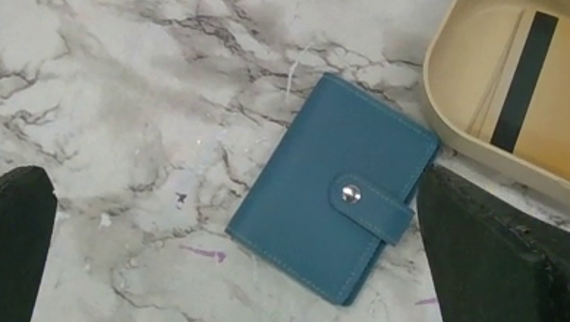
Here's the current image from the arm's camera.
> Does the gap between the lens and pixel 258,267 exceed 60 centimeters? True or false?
False
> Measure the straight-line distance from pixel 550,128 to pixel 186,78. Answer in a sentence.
The straight-line distance between pixel 550,128 and pixel 186,78 is 20.5 centimeters.
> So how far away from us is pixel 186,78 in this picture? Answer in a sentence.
Pixel 186,78 sits 37.7 centimeters from the camera.
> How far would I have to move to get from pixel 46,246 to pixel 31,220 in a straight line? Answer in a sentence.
Taking depth into account, pixel 46,246 and pixel 31,220 are 1.3 centimeters apart.
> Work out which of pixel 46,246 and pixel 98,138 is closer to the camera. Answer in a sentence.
Weighing pixel 46,246 against pixel 98,138 for camera distance, the nearer is pixel 46,246.
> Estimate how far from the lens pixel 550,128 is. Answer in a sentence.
In this image, the depth of pixel 550,128 is roughly 34.5 centimeters.
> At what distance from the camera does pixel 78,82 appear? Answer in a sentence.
The estimated depth of pixel 78,82 from the camera is 38.2 centimeters.
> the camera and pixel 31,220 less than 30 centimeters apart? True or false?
True
